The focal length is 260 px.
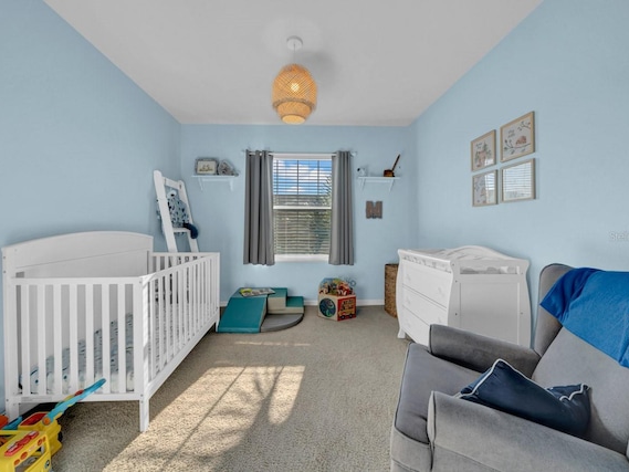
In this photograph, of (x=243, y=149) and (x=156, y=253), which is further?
(x=243, y=149)

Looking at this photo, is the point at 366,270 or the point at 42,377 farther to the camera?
the point at 366,270

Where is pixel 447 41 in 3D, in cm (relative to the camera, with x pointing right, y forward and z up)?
(93, 189, 138)

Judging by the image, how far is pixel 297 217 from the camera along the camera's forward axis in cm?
337

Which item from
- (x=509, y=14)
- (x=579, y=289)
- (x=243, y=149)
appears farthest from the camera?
(x=243, y=149)

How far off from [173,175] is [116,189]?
0.92 metres

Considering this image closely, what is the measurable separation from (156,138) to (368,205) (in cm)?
250

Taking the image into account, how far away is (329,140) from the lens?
327cm

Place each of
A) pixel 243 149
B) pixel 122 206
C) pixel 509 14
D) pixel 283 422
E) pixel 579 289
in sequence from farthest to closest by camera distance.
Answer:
1. pixel 243 149
2. pixel 122 206
3. pixel 509 14
4. pixel 283 422
5. pixel 579 289

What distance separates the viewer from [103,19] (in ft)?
5.28

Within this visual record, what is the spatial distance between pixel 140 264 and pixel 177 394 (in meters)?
1.21

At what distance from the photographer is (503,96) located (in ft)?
6.26

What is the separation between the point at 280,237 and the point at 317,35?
2.15 meters

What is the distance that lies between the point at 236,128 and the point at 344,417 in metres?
3.11

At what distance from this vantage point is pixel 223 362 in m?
1.98

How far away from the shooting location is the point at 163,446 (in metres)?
1.22

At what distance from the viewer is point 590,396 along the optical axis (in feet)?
2.82

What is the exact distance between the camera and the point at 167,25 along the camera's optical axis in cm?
168

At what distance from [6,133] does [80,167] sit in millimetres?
465

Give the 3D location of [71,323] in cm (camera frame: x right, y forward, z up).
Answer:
(-120, 123, -43)

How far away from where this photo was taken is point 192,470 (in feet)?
3.62

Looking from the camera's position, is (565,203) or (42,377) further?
(565,203)

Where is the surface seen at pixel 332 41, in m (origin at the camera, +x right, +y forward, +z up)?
(0.12, 1.86, 1.38)
